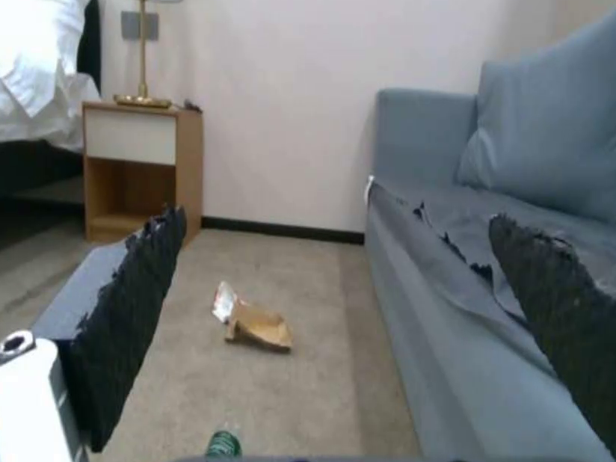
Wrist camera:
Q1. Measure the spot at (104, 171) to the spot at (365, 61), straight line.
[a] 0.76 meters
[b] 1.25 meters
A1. [b] 1.25 meters

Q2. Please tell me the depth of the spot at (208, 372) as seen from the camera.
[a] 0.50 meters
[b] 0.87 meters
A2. [b] 0.87 meters

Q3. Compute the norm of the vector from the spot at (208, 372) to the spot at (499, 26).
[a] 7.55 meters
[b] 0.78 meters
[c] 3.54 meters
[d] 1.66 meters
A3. [d] 1.66 meters

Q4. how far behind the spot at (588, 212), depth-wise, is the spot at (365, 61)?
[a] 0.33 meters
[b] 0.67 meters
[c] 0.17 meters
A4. [b] 0.67 meters

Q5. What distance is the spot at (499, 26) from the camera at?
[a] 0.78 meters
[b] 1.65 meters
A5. [b] 1.65 meters

